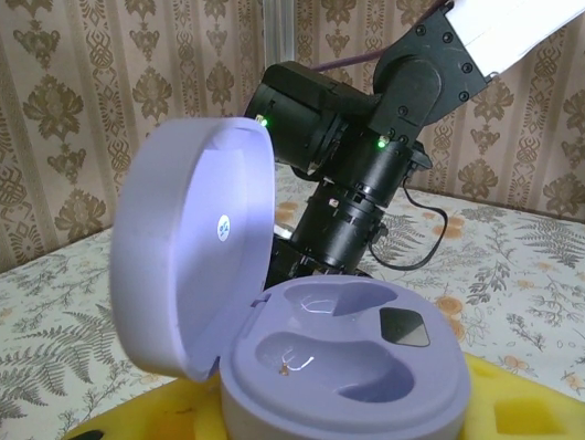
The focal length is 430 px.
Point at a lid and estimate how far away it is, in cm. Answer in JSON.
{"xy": [193, 286], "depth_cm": 7.2}
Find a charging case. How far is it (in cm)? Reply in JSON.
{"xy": [342, 369], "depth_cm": 7.0}
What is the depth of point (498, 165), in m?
0.721
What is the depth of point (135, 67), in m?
0.575
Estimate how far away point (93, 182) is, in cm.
55.5
